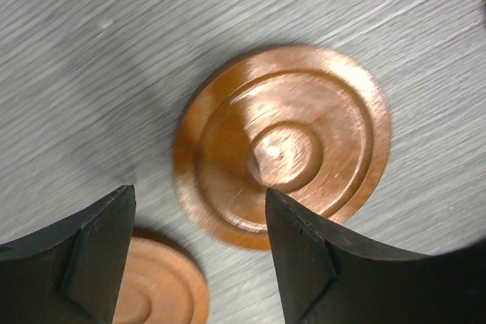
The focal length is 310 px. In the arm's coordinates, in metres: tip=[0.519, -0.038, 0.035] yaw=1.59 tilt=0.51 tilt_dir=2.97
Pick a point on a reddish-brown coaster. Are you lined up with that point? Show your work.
Reddish-brown coaster: at (284, 129)
Going straight down, the gripper lands at: (198, 189)
Error right in the image ≈ 0.043 m
Error up in the image ≈ 0.029 m
Image right, in the arm's axes = (cos(yaw), sin(yaw)) = (cos(1.59), sin(1.59)) = (-0.019, 1.000)
Image up, in the arm's axes = (-sin(yaw), cos(yaw)) = (-1.000, -0.019)
Move = error right × image right + error up × image up = 0.043 × (-0.019, 1.000) + 0.029 × (-1.000, -0.019) = (-0.030, 0.042) m
New position = tip + move = (0.519, -0.038) + (-0.030, 0.042) = (0.489, 0.004) m
Distance to move = √((-0.030)² + 0.042²) = 0.052 m
Lined up (within 0.02 m)? 0.052 ≥ 0.02, so no
